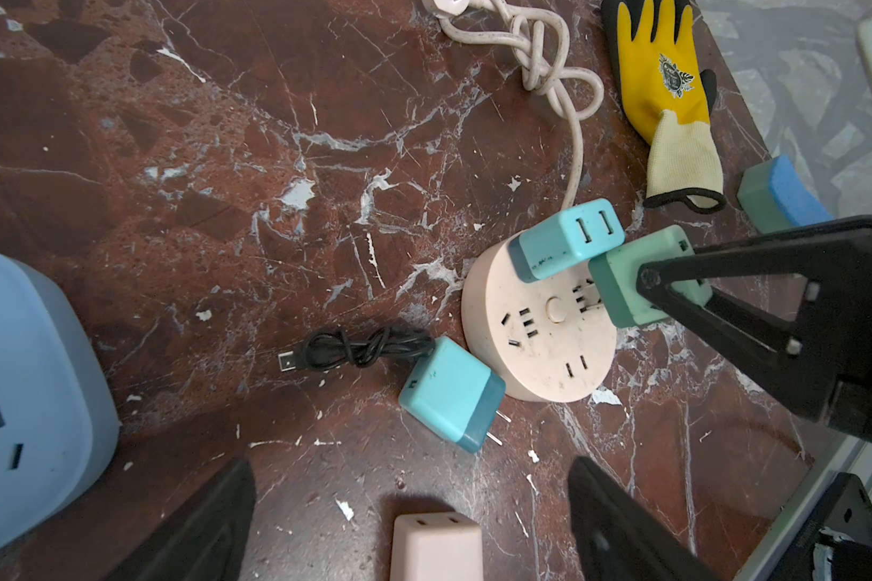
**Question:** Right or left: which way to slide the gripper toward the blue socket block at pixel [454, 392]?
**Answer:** right

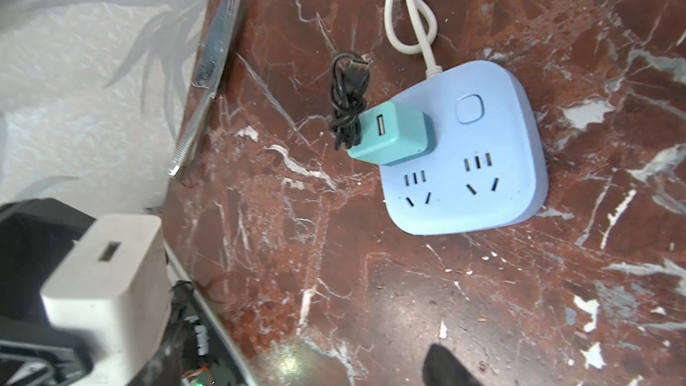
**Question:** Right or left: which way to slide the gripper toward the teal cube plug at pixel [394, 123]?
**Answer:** right

